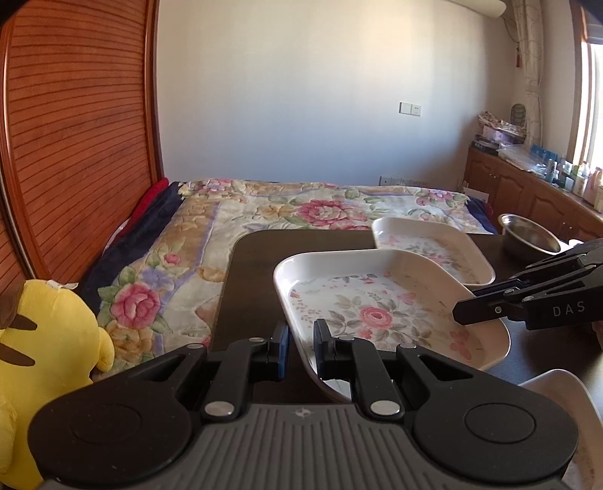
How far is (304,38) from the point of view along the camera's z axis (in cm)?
142.0

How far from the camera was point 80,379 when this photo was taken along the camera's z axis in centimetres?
31.3

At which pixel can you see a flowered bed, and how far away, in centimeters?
(264, 210), 103.1 centimeters

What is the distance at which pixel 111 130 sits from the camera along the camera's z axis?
0.617 meters

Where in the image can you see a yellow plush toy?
(45,339)

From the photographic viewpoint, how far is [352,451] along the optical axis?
4.5 cm

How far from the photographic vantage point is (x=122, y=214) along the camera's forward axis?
29.79 inches

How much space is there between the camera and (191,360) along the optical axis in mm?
81

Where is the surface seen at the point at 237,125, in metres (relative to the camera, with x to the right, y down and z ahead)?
(-0.462, -0.931, 1.732)

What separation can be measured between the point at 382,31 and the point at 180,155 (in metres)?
1.709

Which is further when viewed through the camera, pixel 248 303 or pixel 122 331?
pixel 122 331

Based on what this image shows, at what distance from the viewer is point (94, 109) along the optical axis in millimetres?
511

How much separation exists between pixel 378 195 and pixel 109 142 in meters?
1.096

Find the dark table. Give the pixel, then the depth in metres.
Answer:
(256, 263), 0.307 metres

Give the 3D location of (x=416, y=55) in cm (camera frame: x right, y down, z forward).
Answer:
(79.9, -145.6, 147.7)

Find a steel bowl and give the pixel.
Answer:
(531, 237)

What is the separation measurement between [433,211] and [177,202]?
41.92 inches

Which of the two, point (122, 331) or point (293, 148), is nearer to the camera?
point (122, 331)

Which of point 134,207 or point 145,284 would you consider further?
point 134,207

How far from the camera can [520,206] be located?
1356 mm

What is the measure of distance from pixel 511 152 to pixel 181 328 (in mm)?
2085
